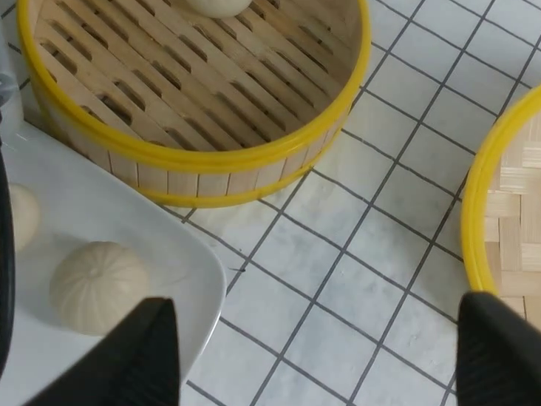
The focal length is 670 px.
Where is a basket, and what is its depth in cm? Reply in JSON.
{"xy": [200, 102], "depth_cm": 43.6}
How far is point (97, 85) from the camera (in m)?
0.432
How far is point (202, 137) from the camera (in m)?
0.426
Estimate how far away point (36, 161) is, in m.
0.417
